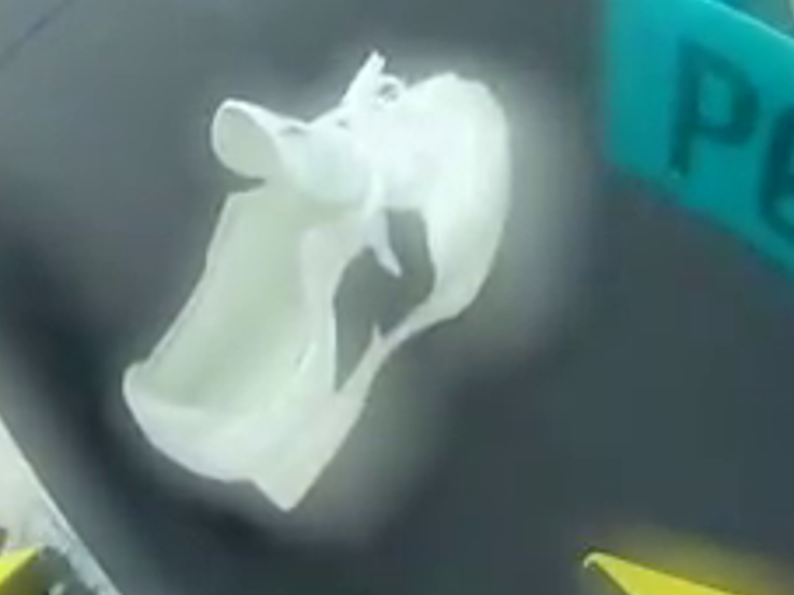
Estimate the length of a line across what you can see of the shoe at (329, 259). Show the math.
True span ≈ 23.7 cm
Opposite edges: (252, 484), (393, 77)
Span in pixels = √((393 - 252)² + (484 - 77)²) = 431 px
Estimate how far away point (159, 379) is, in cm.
36.0
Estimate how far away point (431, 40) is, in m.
0.54
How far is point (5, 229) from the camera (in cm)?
59.2
